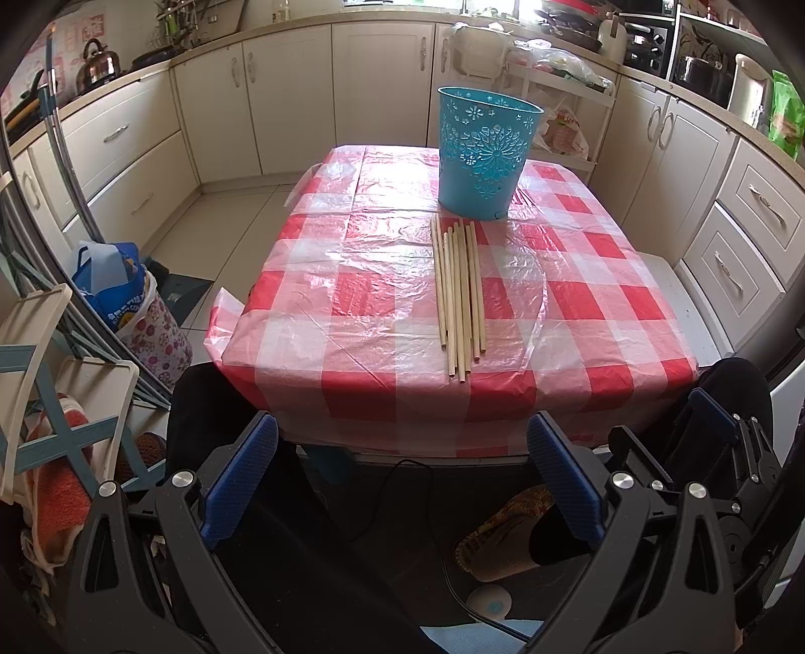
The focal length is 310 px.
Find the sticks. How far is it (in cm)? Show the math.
Position in the image: (459, 297)
Endpoints: (435, 300), (483, 296)
Size in the image = sqrt((483 - 435)**2 + (300 - 296)**2) = 48 px
Actual size ~ 4.7 cm
Distance from the camera = focal length * actual size / size in the image = 310 * 4.7 / 48 = 30.4 cm
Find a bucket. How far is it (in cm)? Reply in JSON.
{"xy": [482, 154], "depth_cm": 30.7}
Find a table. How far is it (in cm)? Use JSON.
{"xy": [578, 321], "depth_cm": 27.8}
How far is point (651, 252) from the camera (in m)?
0.77
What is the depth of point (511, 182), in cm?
34.6
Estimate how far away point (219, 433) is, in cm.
22.3
